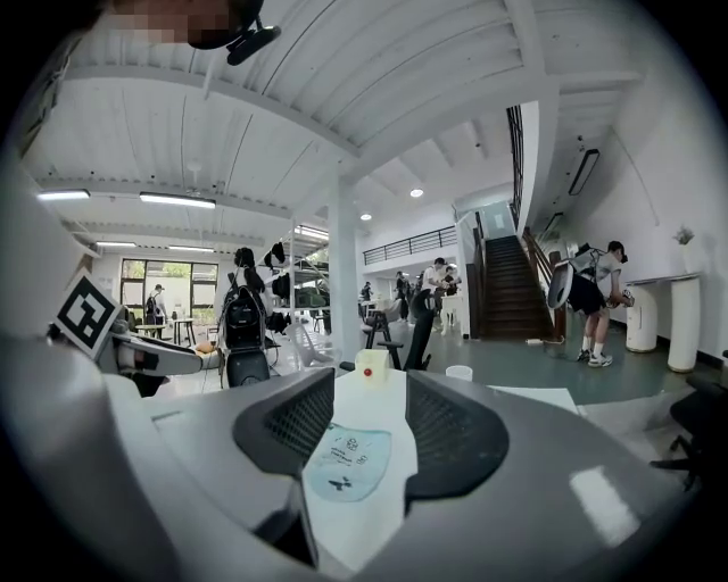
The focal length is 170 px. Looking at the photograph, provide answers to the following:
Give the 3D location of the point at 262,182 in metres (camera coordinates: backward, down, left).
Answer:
(-2.043, -1.525, 1.555)

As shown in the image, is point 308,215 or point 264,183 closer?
point 264,183

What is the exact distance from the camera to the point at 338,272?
180.5 centimetres

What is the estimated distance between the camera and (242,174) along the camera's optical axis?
5.846 ft

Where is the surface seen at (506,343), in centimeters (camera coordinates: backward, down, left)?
(-207.6, 87.5, -208.8)

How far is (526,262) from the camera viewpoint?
3.339 m

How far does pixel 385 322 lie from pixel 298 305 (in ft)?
3.230

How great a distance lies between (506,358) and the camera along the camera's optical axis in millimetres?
1632

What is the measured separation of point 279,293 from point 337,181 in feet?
4.940

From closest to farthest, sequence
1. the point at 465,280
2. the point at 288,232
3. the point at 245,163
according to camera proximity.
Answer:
the point at 245,163 < the point at 465,280 < the point at 288,232

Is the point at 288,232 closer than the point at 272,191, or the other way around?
the point at 272,191

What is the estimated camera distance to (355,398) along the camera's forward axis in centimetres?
49.8

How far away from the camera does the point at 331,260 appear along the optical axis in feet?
6.221

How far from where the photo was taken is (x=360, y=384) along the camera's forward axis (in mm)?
588

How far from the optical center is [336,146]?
144.9 cm

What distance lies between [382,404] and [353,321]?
56.14 inches

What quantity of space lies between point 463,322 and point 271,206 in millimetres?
3933
